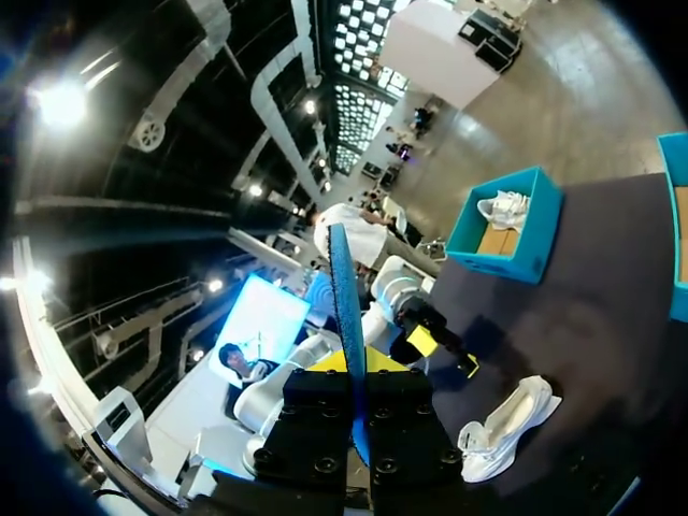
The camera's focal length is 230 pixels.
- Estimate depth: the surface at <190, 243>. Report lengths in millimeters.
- 4493 millimeters
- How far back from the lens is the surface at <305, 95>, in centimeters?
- 538.0 centimeters
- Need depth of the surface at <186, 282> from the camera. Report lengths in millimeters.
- 4759 millimeters
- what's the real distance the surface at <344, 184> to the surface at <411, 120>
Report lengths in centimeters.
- 314.8 centimeters
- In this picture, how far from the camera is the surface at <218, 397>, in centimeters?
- 232.7 centimeters
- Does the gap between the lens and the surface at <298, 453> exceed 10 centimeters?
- Nope
